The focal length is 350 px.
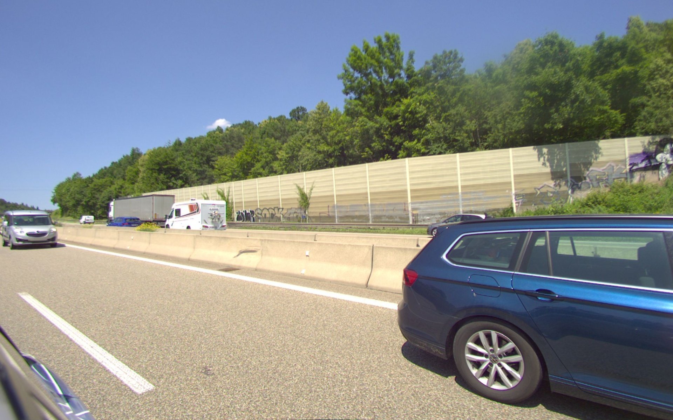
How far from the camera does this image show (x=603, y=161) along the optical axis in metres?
26.4

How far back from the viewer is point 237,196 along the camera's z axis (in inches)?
1757

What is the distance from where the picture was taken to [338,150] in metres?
38.4

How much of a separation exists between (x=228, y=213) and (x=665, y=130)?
122 ft

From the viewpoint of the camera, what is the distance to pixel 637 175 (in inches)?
1021

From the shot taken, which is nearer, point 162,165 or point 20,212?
point 20,212

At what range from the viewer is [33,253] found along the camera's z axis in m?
14.9

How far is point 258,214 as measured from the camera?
137 ft

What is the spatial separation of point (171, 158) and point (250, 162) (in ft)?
69.7

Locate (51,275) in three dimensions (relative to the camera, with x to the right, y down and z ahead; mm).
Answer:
(-7143, 1656, 8927)

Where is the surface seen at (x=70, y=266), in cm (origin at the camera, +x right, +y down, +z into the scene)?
(-793, 170, 1065)

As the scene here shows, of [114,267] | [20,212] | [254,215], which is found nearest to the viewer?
[114,267]

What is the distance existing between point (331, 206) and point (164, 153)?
50.0m

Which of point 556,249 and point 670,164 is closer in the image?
point 556,249

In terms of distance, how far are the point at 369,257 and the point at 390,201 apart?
23.7 metres

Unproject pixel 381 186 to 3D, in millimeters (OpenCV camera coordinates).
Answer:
(4446, -1898, 30721)

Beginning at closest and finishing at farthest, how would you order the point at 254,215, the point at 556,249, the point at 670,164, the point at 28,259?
the point at 556,249 → the point at 28,259 → the point at 670,164 → the point at 254,215

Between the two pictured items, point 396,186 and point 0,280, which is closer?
point 0,280

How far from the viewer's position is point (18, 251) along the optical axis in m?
16.0

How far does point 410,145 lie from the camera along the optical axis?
31271 mm

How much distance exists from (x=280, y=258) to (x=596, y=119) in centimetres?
2871

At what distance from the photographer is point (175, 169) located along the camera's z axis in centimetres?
6959

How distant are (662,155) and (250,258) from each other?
3154cm
